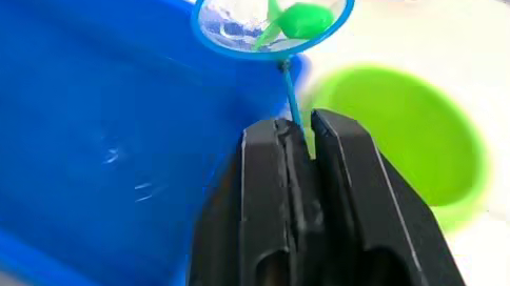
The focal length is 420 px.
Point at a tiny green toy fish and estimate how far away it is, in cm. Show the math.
Position in the image: (303, 21)
Edge pixels: (268, 18), (325, 30)
Span in the image = sqrt((325 - 268)^2 + (30 - 18)^2) = 58 px
Real span: about 2.7 cm
Distance from the camera = focal length * real span / span in the image = 420 * 2.7 / 58 = 19.6 cm
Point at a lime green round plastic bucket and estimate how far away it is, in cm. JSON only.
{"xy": [418, 128], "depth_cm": 26.2}
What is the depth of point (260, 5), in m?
0.190
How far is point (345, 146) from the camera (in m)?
0.073
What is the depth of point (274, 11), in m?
0.189
